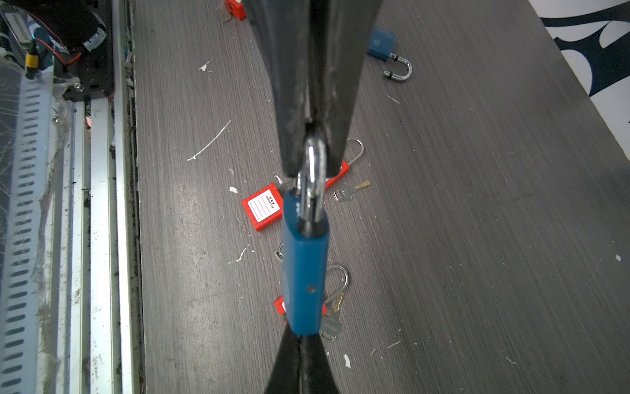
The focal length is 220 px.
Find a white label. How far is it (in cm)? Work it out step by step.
Location: (263, 204)
Edge pixels: (252, 212), (274, 199)
Size in the image = sqrt((274 - 252)^2 + (212 - 199)^2) = 26 px
True size: about 3.0 cm
Distance = focal length * true size / size in the image = 220 * 3.0 / 26 = 25.4 cm
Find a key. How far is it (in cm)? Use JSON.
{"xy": [344, 192], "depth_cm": 29.4}
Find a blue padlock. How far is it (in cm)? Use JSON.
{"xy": [384, 38], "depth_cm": 35.0}
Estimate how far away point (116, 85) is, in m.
0.32
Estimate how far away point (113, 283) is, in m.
0.25
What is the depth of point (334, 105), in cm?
5.7
